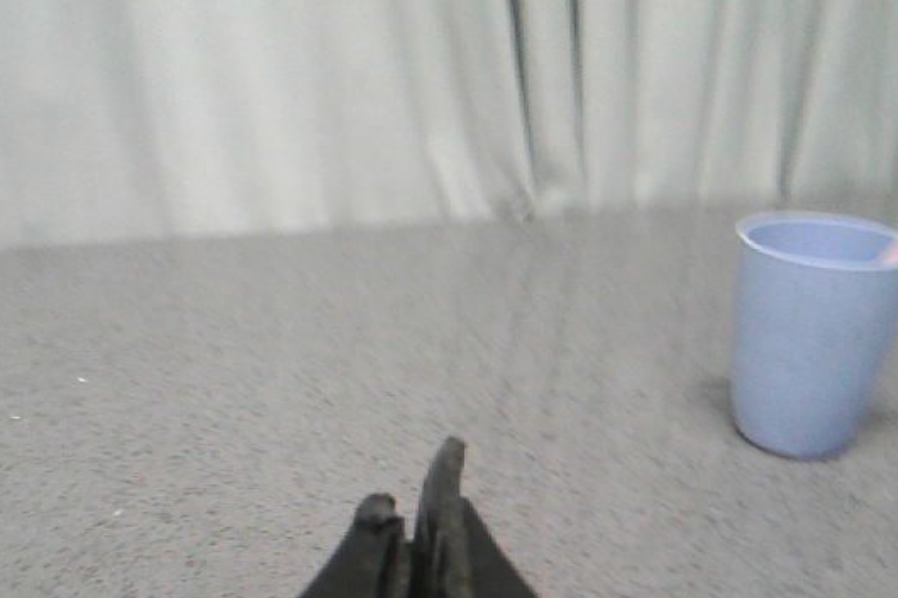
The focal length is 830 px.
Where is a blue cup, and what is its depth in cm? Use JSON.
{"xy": [820, 302], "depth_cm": 37.2}
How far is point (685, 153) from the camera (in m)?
0.83
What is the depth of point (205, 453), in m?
0.43
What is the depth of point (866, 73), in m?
0.84
